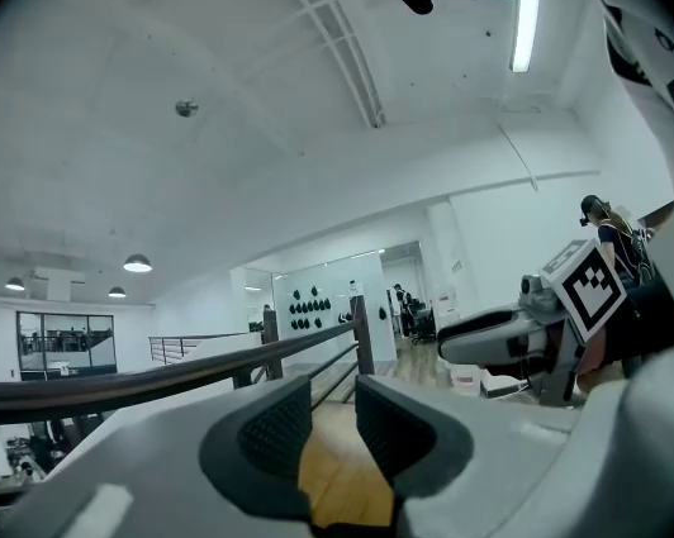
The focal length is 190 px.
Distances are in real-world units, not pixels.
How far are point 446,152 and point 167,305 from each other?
21.779 ft

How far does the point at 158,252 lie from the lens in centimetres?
352.0

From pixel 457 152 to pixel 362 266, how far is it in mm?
2878

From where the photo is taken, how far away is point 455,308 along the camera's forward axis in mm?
2668

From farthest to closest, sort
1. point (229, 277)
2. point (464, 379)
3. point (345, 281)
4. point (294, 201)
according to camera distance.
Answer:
point (345, 281) → point (229, 277) → point (294, 201) → point (464, 379)

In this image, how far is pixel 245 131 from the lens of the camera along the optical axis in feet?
7.089

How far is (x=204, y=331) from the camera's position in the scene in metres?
3.437

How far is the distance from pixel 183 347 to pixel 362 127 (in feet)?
18.681

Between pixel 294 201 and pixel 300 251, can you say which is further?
pixel 300 251

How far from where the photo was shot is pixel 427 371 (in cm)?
273.1

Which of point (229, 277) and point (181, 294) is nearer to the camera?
point (229, 277)

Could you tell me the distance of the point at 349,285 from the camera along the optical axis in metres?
4.335

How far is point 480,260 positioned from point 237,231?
3391 mm

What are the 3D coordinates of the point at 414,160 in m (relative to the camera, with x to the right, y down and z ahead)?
(0.945, -1.335, 2.098)

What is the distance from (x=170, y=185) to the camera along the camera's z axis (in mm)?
2444

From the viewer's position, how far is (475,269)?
176.6cm

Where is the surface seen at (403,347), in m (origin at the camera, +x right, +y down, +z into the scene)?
(1.681, 1.956, 4.441)

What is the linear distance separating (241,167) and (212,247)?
1492mm

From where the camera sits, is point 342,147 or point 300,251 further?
point 300,251

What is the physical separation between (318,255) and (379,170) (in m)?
2.671

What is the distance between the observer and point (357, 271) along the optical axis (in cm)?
432.1

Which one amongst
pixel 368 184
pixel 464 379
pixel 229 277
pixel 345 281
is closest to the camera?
pixel 464 379

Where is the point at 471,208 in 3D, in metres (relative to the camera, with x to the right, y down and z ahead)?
(1.491, -0.692, 1.850)
